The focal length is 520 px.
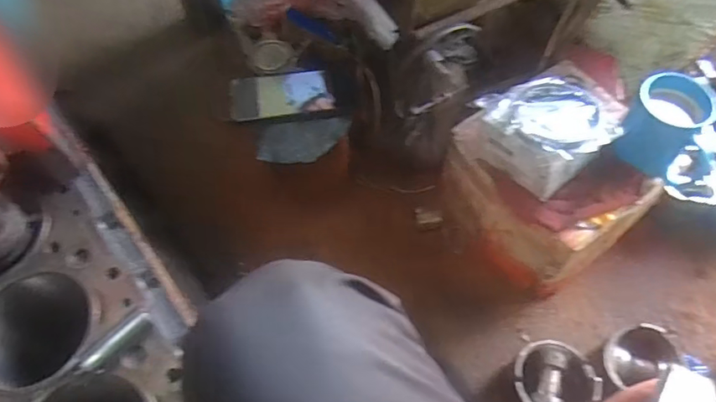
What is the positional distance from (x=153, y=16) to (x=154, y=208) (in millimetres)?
512

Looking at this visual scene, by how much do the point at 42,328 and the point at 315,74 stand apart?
1.366ft

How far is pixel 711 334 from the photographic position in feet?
2.37

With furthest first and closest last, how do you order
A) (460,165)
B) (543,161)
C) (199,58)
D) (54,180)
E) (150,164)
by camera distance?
(199,58) > (150,164) > (460,165) > (543,161) > (54,180)

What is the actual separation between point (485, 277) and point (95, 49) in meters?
0.82

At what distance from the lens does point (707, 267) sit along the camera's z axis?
762 mm

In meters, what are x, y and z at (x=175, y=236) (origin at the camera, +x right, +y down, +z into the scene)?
(-0.259, 0.051, 0.740)

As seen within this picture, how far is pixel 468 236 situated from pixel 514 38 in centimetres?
47.6

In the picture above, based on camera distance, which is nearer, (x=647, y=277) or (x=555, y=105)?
(x=555, y=105)

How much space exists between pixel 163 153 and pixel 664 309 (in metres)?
0.77

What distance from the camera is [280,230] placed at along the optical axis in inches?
31.47

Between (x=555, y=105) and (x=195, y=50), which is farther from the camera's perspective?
(x=195, y=50)

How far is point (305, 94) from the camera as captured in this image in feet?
2.15

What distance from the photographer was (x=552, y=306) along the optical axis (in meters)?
0.74

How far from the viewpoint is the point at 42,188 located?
465mm

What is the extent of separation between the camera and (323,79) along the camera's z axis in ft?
2.19

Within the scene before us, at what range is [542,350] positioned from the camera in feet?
2.11

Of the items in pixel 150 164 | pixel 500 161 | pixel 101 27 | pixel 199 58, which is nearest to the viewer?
pixel 500 161

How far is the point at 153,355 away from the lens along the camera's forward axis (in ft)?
1.33

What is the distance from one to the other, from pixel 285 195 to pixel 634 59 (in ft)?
2.11

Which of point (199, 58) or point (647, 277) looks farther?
point (199, 58)

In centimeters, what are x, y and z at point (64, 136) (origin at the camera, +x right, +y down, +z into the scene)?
(-29.3, -6.5, 51.8)

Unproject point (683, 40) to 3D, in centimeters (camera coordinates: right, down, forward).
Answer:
(55.2, -27.2, 88.1)
